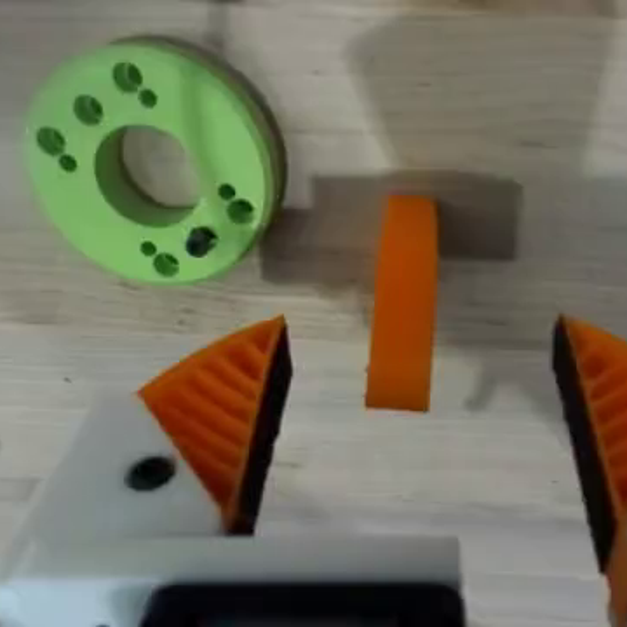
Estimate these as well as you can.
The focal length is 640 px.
From the image, the width of the orange block near (399, 363) is estimated at 1.8 centimeters.
